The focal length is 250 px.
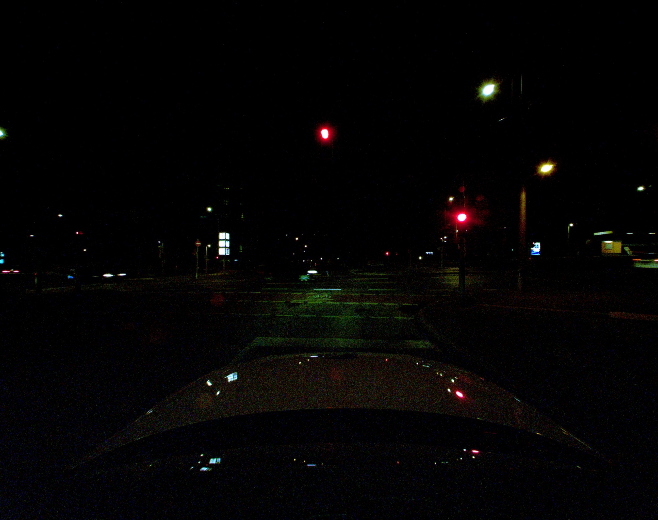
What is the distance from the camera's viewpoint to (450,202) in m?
48.8

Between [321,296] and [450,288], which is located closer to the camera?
[321,296]

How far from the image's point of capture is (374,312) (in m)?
7.50

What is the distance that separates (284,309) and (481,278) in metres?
15.9

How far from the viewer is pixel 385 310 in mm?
7768

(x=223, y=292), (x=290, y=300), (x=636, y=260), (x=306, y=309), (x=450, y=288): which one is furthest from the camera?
(x=636, y=260)

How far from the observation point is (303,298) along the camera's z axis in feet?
33.0

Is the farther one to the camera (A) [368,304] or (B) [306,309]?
(A) [368,304]

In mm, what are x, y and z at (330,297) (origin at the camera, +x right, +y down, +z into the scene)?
(-138, 1627, 10377)

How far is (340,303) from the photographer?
903 centimetres

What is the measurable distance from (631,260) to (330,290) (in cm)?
2251

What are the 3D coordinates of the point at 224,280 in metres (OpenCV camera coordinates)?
(-9.36, 1.90, 21.10)

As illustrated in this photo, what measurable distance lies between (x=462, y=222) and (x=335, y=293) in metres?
6.19

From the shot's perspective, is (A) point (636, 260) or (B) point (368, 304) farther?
(A) point (636, 260)

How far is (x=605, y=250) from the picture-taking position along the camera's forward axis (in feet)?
104

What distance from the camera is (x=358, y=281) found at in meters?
18.0

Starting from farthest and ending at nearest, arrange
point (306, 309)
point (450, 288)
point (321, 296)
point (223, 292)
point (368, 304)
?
point (450, 288)
point (223, 292)
point (321, 296)
point (368, 304)
point (306, 309)

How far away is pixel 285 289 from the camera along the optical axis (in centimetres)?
1348

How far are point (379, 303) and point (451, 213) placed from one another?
4604 cm

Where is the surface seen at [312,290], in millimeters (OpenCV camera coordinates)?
(-1141, 1663, 13042)

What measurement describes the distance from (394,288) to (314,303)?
6190 mm

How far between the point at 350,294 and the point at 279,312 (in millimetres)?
4670

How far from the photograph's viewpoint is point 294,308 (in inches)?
315
